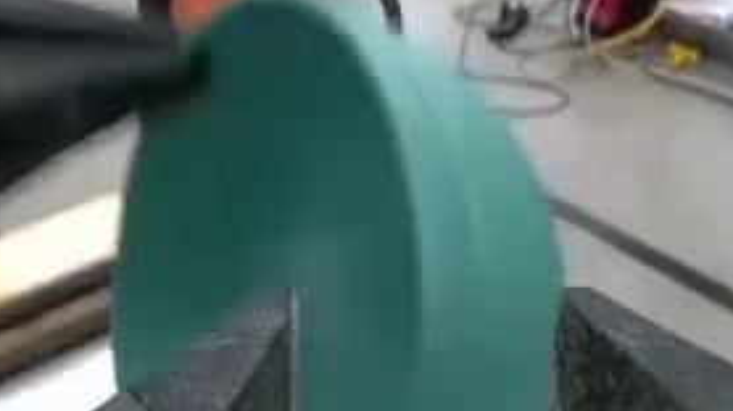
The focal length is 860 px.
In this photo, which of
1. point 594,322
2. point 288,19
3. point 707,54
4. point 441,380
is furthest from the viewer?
point 707,54

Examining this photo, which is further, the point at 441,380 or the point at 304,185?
the point at 304,185

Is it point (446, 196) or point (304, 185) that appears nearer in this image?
point (446, 196)

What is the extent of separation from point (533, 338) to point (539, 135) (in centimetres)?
244.7

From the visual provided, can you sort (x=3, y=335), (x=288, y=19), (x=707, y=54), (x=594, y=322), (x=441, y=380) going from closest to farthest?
(x=594, y=322), (x=441, y=380), (x=288, y=19), (x=3, y=335), (x=707, y=54)

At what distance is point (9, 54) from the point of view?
0.21 m

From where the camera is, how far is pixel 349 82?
8.73 inches

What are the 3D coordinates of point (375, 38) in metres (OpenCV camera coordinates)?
(0.002, -0.037, 0.187)

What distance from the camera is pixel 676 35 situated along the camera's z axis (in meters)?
3.01

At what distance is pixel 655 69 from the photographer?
9.500 feet

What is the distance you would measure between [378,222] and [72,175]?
2.19 meters

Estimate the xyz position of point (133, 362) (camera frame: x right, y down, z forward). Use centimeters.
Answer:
(-7.2, 4.8, 26.4)

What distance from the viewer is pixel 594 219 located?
7.217ft

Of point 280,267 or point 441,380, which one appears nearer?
point 441,380

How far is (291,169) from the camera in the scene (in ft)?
0.82

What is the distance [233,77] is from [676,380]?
0.603ft

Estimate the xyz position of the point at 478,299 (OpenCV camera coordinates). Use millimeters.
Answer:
(21, 17, 162)

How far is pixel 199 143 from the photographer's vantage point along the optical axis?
0.843 feet

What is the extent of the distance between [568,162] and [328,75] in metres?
2.28

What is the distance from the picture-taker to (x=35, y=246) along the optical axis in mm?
729

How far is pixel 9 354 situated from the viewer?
61.9 cm

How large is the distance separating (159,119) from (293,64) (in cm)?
5.0

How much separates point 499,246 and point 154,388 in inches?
4.08
